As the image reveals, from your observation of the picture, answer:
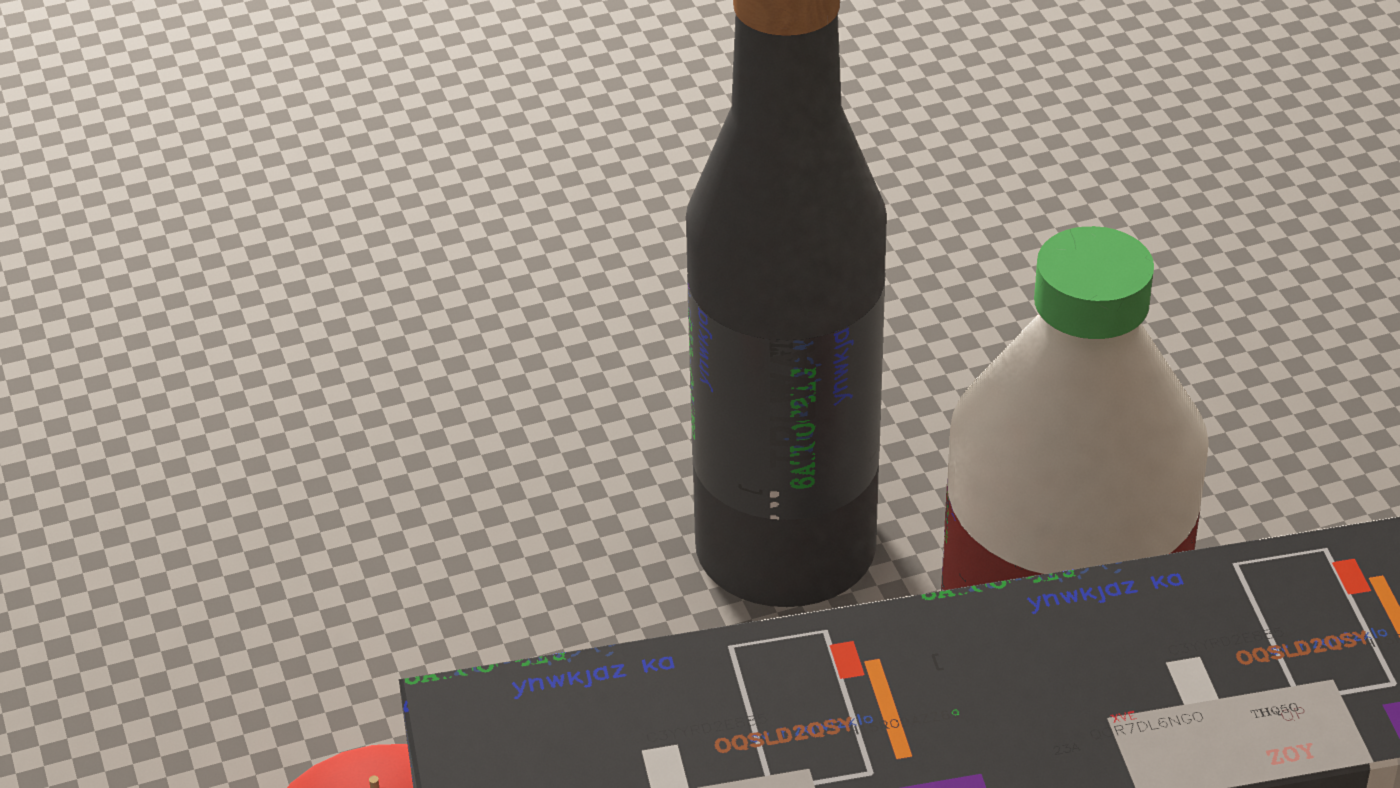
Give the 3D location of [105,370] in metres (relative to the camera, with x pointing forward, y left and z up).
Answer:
(1.018, 0.211, 0.008)

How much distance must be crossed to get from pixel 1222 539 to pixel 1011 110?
241 mm

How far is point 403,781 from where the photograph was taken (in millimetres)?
781

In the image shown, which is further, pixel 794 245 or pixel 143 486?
pixel 143 486

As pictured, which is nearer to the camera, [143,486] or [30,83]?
[143,486]

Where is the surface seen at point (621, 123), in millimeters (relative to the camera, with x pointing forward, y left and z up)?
(1119, 31, 105)

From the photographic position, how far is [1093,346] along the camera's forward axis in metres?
0.74

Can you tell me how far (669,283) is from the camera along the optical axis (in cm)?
104.7

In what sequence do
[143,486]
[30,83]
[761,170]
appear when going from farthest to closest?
[30,83]
[143,486]
[761,170]

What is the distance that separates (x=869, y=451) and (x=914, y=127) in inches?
9.73

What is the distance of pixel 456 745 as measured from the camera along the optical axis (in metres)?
0.48

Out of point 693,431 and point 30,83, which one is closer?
point 693,431

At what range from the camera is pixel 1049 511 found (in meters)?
0.76

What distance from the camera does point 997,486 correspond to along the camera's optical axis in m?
0.76

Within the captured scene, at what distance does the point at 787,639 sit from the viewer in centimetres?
49.6

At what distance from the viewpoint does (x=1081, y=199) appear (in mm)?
1079

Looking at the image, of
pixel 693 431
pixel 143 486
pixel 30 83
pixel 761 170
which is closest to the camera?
pixel 761 170

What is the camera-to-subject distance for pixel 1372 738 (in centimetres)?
47.7

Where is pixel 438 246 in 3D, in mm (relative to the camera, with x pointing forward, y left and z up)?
(1065, 97, 55)

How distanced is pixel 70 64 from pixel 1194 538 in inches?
22.07

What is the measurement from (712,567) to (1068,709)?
1.485ft

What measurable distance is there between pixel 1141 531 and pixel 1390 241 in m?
0.34

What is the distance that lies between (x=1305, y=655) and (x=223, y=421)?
1.884ft
